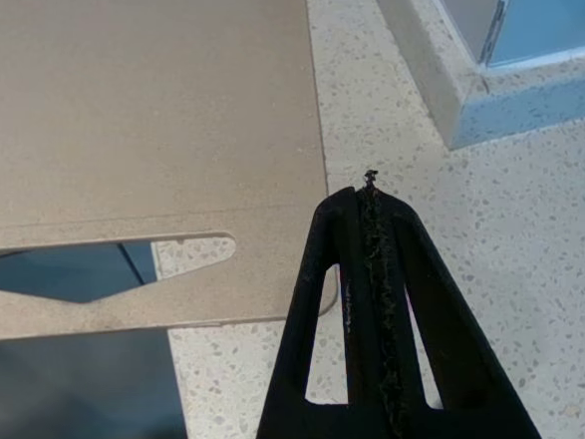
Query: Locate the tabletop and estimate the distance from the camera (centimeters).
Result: [557, 289], 32.4 centimeters
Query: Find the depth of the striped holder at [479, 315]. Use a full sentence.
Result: I can't tell, because I don't see any striped holder.
